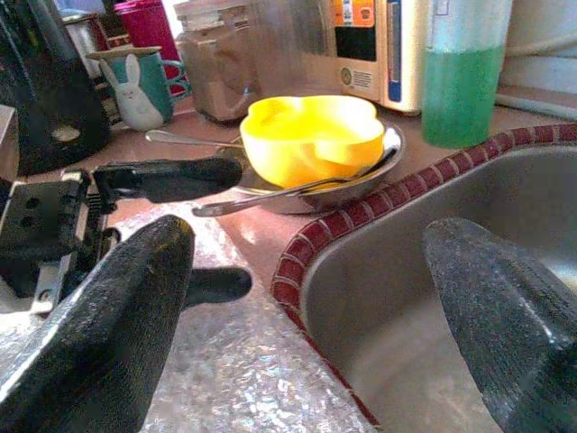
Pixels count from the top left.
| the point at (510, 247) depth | 0.08 m. |
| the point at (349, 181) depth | 0.26 m. |
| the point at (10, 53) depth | 0.35 m. |
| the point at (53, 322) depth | 0.06 m. |
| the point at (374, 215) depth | 0.28 m. |
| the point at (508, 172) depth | 0.33 m. |
